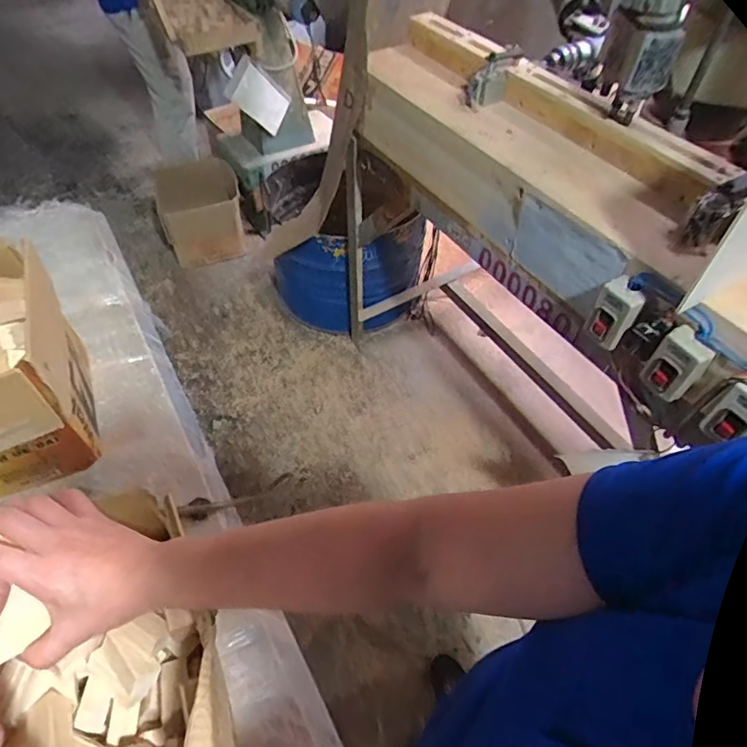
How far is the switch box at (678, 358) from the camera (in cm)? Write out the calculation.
Edge pixels: (649, 390), (700, 341)
Physical size ≈ 9.6 cm
Size in pixels = sqrt((700 - 649)^2 + (390 - 341)^2) = 71 px
Focal length ≈ 520 px
Depth = focal length * physical size / size in pixels = 520 * 9.6 / 71 = 70.3 cm
